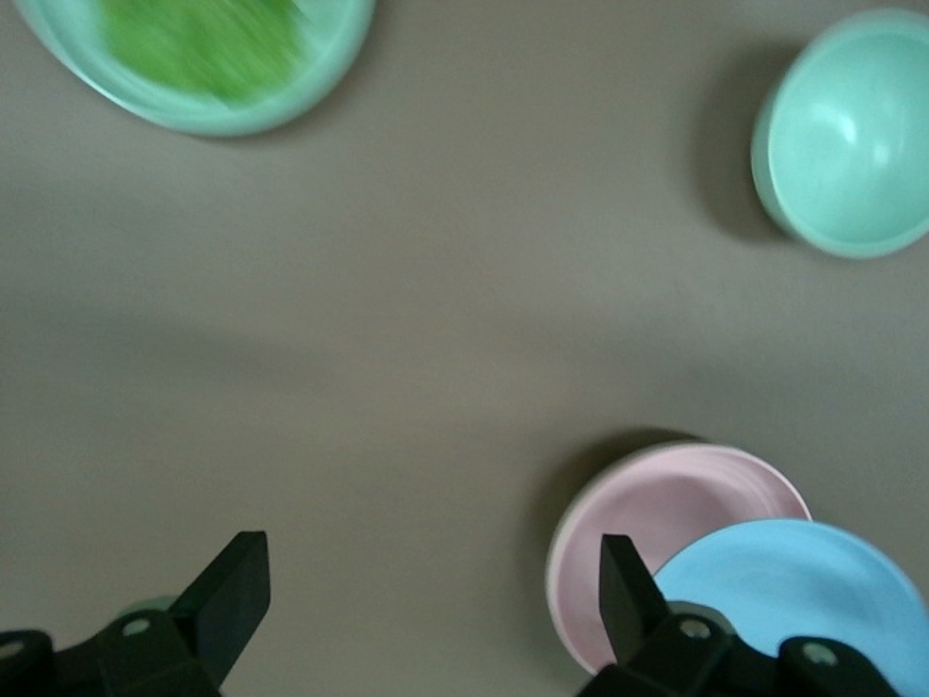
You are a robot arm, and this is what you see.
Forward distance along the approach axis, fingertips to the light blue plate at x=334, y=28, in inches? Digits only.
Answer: 7.7
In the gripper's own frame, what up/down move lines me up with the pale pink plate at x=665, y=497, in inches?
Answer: down 2.4
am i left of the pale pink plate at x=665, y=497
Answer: yes
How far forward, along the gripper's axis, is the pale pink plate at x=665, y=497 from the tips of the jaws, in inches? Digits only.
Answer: 9.3
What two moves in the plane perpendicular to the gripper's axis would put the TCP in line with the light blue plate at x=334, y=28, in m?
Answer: left 0.071, then up 0.243
